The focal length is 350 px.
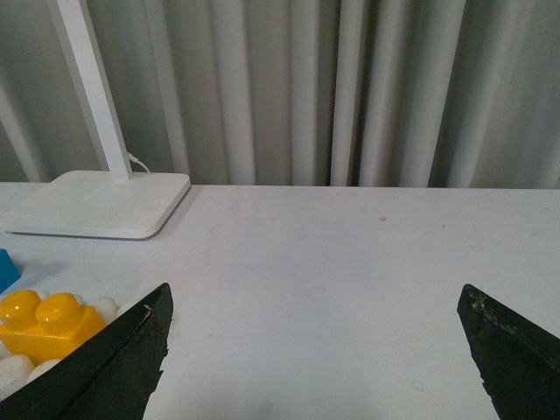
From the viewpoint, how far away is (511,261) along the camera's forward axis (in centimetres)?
38.5

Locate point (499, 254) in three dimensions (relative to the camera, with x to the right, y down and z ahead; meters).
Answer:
(0.251, 0.046, 0.396)

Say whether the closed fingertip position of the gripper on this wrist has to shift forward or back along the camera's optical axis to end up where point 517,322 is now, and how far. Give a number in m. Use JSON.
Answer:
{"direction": "back", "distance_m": 0.021}

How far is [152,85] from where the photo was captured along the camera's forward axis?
551 millimetres

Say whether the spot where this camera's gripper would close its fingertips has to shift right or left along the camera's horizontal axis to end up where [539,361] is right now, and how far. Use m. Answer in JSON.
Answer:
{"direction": "right", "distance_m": 0.045}

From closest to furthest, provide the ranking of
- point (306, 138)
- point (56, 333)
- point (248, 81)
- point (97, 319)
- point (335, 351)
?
1. point (56, 333)
2. point (97, 319)
3. point (335, 351)
4. point (248, 81)
5. point (306, 138)

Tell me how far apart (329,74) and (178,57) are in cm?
22.7

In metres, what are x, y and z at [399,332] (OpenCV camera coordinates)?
(0.104, 0.104, 0.303)

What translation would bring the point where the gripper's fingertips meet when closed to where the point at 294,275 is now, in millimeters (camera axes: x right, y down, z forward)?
(7, 42, 271)

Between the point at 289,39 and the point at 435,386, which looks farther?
the point at 289,39

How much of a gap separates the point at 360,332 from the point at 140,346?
0.843ft

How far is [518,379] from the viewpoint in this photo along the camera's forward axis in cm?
7.7

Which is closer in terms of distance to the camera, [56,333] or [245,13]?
[56,333]

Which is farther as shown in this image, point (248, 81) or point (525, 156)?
point (525, 156)

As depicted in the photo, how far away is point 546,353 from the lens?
0.231 ft

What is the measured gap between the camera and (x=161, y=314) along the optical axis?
0.09 meters

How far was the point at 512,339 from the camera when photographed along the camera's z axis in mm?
77

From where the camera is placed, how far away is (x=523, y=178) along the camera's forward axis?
568mm

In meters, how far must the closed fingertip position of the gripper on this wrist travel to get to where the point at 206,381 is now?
0.21

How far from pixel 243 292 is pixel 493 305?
0.28 meters

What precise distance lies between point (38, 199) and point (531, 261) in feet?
2.09

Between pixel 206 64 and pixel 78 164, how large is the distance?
30.6 cm

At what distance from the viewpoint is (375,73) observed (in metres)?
0.48

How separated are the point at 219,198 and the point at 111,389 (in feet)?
1.49

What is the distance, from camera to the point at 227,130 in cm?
55.9

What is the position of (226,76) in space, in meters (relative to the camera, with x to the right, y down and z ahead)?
(-0.080, -0.203, 0.512)

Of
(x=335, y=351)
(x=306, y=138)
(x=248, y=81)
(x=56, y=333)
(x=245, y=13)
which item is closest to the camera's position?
(x=56, y=333)
